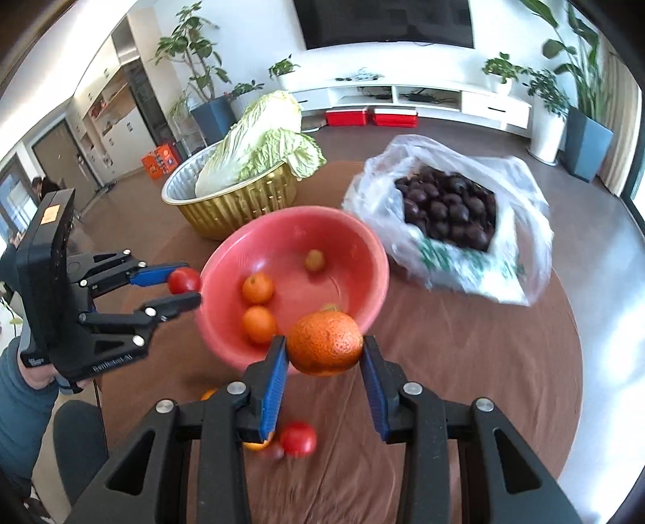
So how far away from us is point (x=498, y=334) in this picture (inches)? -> 8.0 in or so.
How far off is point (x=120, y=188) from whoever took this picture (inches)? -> About 107.0 in from the camera.
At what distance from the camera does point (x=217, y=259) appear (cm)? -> Maybe 26.3 cm.
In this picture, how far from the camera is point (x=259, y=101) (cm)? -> Close to 26.9 cm.
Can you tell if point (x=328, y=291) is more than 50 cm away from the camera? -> Nope
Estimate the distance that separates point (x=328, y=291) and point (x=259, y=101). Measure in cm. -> The distance is about 27.6 cm.
